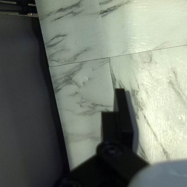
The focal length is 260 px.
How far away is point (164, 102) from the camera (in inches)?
23.11

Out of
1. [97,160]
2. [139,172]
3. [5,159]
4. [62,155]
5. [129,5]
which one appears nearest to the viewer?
[139,172]

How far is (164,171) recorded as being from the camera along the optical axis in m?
0.073

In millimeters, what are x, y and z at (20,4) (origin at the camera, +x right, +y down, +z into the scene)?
(-169, -207, 624)

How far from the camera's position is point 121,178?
0.091 m

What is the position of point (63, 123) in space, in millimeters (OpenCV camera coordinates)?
(-79, 78, 687)

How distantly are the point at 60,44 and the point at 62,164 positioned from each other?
12.43 inches

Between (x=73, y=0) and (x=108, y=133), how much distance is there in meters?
0.539

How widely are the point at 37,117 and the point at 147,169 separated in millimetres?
579

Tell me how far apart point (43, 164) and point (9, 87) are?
0.678 feet

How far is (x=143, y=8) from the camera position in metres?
0.558

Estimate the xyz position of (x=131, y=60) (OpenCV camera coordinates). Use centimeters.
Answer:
(8.5, -7.2, 59.1)

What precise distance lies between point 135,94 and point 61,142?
0.242 meters

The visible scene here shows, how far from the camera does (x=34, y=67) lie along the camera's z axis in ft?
2.119

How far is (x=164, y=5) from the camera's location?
543 millimetres

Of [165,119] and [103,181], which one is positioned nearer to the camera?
[103,181]

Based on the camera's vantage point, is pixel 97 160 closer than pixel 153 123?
Yes

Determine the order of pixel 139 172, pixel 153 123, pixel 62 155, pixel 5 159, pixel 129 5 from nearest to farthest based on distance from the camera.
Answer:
pixel 139 172 < pixel 5 159 < pixel 129 5 < pixel 153 123 < pixel 62 155

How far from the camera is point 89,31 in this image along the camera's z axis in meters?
0.608

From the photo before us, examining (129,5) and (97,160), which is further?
(129,5)

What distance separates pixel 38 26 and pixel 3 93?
8.11 inches

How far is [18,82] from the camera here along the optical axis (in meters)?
0.587

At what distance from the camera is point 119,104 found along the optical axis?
12.4 cm
